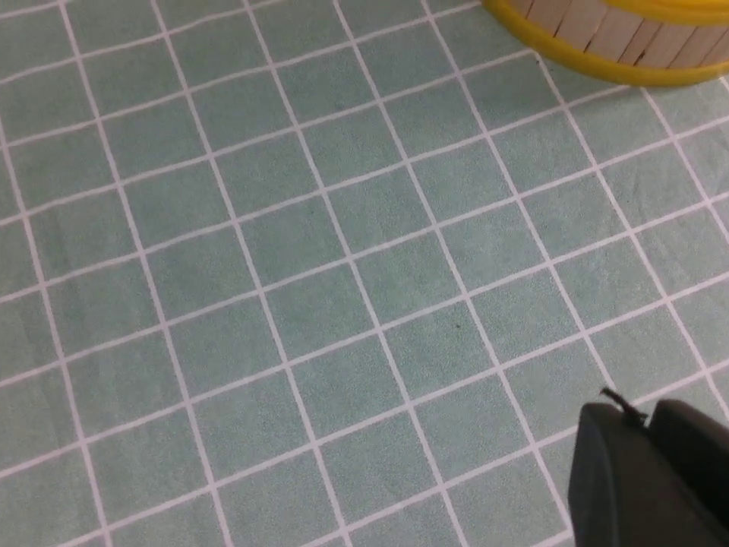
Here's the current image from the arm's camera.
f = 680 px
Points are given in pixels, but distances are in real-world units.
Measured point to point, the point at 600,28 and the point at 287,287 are 21.1 cm apart.
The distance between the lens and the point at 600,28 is 36.0 cm.
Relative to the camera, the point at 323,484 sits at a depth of 31.3 cm.
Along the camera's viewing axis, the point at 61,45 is 38.2 cm out.
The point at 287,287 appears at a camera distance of 34.5 cm.
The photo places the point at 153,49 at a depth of 38.6 cm.
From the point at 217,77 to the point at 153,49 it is 4.0 cm.
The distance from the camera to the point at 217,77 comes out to 38.2 cm.
